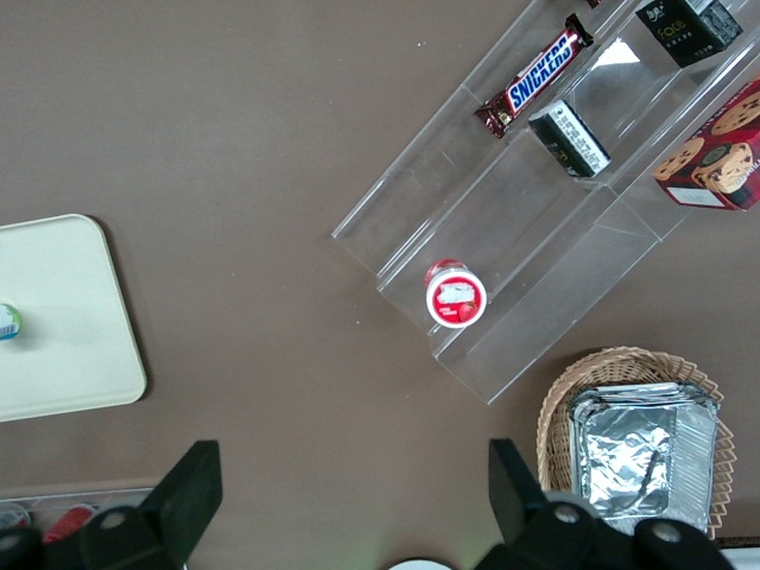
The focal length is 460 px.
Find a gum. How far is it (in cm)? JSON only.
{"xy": [6, 322], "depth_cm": 60.5}
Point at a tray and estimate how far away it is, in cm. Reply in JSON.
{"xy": [65, 322], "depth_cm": 62.3}
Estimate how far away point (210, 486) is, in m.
0.132
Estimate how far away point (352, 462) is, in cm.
65.1
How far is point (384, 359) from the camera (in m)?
0.617
